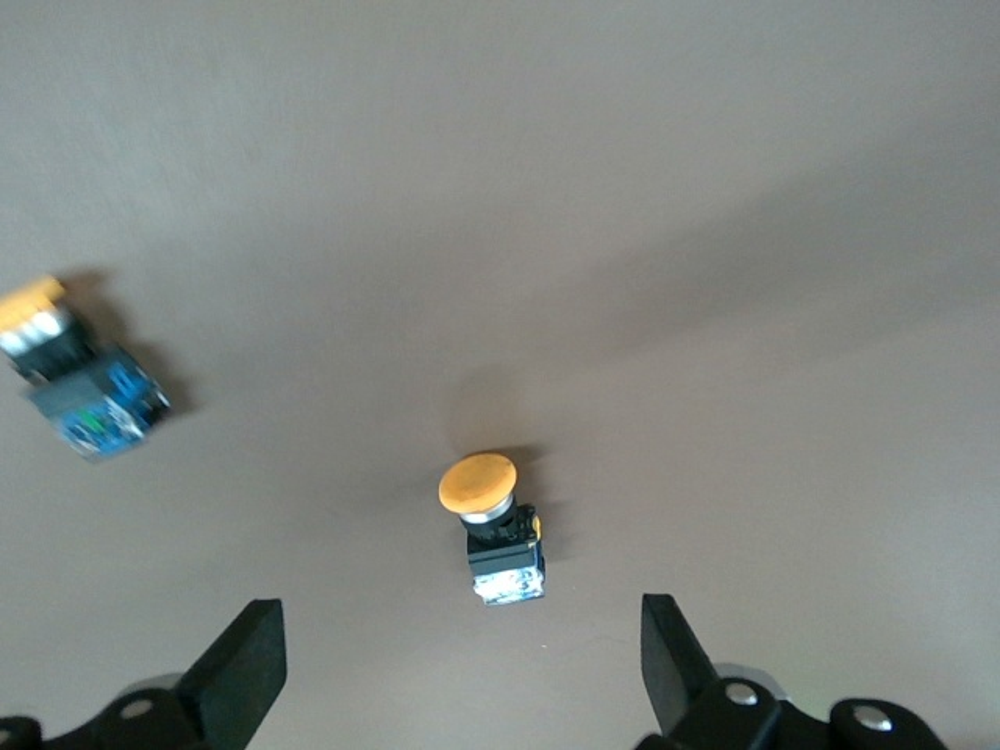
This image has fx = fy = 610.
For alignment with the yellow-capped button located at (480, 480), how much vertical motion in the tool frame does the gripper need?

up 0.4 centimetres

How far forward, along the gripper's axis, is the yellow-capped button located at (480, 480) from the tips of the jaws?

12.6 centimetres

